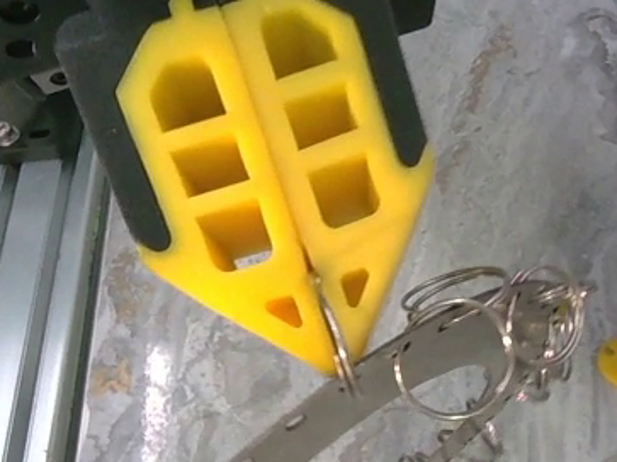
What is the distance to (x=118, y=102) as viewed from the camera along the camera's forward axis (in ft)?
0.347

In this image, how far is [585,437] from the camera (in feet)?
0.825

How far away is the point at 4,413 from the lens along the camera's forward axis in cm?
29.1

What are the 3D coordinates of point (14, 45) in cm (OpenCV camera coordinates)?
(-5.6, -3.6, 13.3)

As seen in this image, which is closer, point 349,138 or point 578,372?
point 349,138

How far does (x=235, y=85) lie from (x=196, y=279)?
0.102 ft

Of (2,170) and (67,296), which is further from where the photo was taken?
(2,170)

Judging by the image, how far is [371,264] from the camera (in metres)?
0.109

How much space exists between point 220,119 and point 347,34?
0.024 metres

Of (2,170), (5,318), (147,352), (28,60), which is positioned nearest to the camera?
(28,60)

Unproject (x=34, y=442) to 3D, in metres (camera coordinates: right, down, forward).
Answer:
(-0.113, 0.088, 0.282)

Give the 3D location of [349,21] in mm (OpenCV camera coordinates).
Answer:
(7, -33, 106)

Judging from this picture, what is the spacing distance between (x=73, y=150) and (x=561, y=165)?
25.6cm

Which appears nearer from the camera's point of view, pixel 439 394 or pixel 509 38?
pixel 439 394

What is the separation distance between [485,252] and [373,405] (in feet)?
0.645

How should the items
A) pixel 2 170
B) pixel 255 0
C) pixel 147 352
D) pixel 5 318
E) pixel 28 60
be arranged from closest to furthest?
1. pixel 255 0
2. pixel 28 60
3. pixel 147 352
4. pixel 5 318
5. pixel 2 170

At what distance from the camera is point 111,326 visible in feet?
1.002

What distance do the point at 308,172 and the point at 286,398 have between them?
0.613 ft

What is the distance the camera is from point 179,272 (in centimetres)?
10.7

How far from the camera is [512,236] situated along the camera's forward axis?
0.304 metres

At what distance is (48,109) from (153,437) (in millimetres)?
190

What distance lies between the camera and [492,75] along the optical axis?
36.1cm

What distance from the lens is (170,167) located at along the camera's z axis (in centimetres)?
10.6
